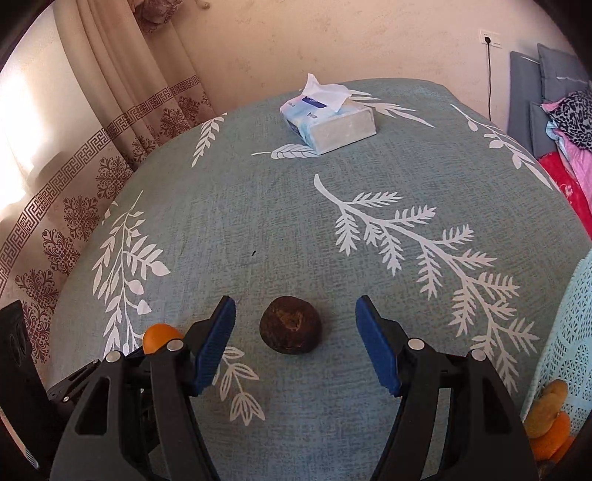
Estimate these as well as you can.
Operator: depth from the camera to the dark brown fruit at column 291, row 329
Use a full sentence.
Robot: The photo places the dark brown fruit at column 291, row 329 at a depth of 13.4 centimeters.
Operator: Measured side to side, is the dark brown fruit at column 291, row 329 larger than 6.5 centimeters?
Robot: no
